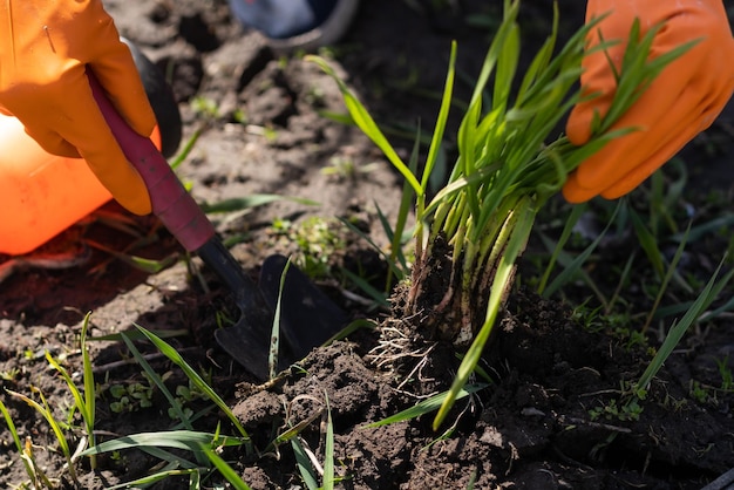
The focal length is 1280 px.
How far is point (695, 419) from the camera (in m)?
0.787
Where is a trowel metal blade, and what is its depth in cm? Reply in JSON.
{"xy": [299, 306], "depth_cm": 85.3}
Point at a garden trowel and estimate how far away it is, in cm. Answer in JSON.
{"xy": [204, 242], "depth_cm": 84.6}
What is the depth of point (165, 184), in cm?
82.4
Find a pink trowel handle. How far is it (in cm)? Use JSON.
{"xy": [157, 177], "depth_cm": 81.9}
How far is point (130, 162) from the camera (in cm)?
81.3
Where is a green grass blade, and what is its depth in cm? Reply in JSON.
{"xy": [494, 301], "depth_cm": 66.9}
